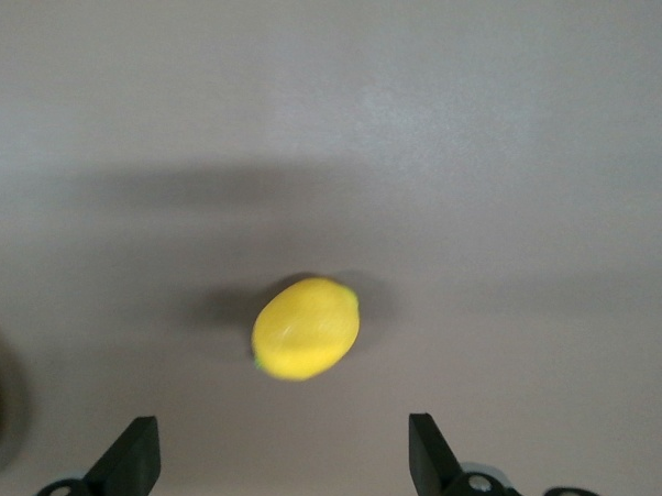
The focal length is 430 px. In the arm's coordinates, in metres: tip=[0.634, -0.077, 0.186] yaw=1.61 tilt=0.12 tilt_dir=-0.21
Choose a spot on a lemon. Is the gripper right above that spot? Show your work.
Lemon: at (306, 329)
Where the gripper would land: (300, 309)
Gap right in the picture ≈ 0.005 m
Gap up in the picture ≈ -0.012 m
Picture right, in the arm's axes = (cos(yaw), sin(yaw)) = (cos(1.61), sin(1.61)) = (-0.039, 0.999)
Picture up, in the arm's axes = (-sin(yaw), cos(yaw)) = (-0.999, -0.039)
Move = gap right × picture right + gap up × picture up = 0.005 × (-0.039, 0.999) + (-0.012) × (-0.999, -0.039) = (0.012, 0.005) m
Target = tip + move = (0.634, -0.077) + (0.012, 0.005) = (0.646, -0.072) m
Distance to move = √(0.012² + 0.005²) = 0.013 m
Lined up (within 0.02 m)? 0.013 < 0.02, so yes
